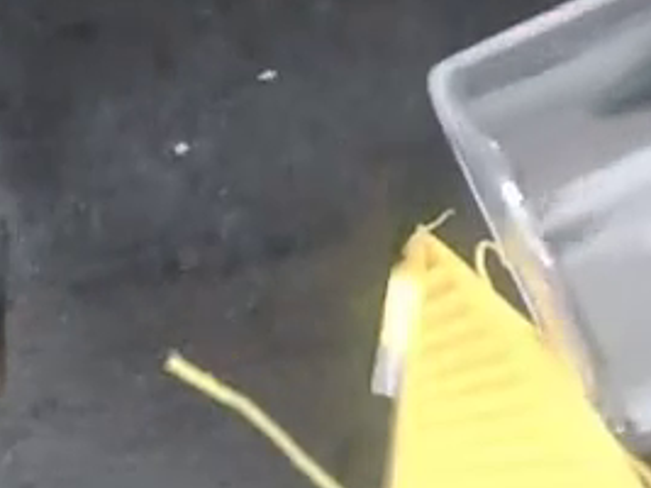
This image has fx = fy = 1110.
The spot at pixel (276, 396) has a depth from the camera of 7 inches.
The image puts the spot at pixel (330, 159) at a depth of 6 inches.
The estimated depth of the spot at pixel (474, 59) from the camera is 5 inches.
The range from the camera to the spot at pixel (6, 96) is 5 inches.
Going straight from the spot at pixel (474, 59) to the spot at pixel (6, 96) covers 2 inches.
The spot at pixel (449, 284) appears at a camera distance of 5 inches.
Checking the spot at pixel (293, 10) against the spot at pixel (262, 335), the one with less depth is the spot at pixel (293, 10).
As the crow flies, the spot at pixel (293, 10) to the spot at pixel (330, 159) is 1 inch.
